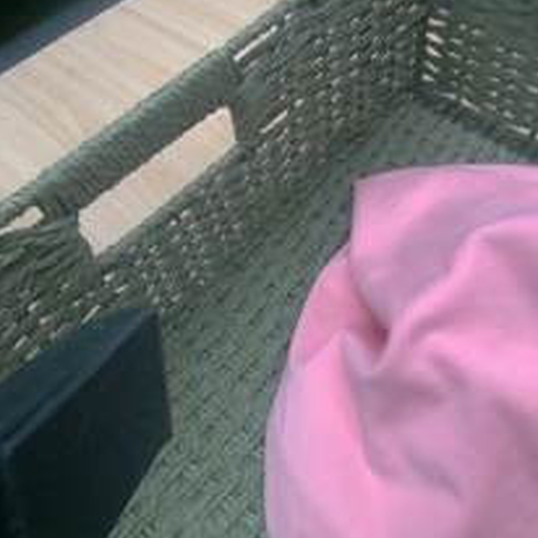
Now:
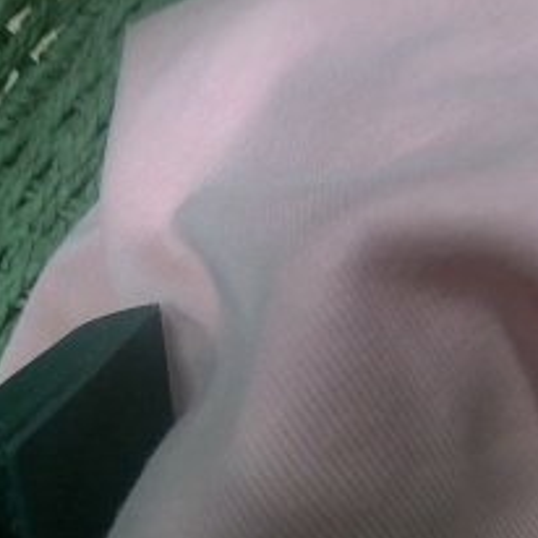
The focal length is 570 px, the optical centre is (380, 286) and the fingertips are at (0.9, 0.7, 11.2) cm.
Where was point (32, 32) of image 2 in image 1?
[306, 178]
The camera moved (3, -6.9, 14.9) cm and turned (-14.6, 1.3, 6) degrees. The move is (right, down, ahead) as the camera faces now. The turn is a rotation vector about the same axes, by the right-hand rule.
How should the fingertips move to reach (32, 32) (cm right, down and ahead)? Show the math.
In image 1: (306, 178)
Lens distortion: small
Without the rotation = (306, 178) rotated by (14.6, -1.3, -6) degrees = (266, 26)
Shift in x = 266 − 32 = 234 px
Pixels from centre = 266 − 380 = -114 px
Depth = (focal length × move right − pixels from centre × move ahead) ÷ shift = (570 × 3 − (-114) × 14.9) ÷ 234 = (1710 − (-1698.6)) ÷ 234 = 3408.6 ÷ 234 = 14.6 cm
Right of the camera = (x − centre x) × depth ÷ focal length = (32 − 380) × 14.6 ÷ 570 = -8.9 cm
Down from the camera = (y − centre y) × depth ÷ focal length = (32 − 286) × 14.6 ÷ 570 = -6.5 cm
Offset = (right, down, depth) − fingertips = (-8.9, -6.5, 14.6) − (0.9, 0.7, 11.2) = (-9.8, -7.2, 3.4) cm
Would the fingertips close on that exact spot? no
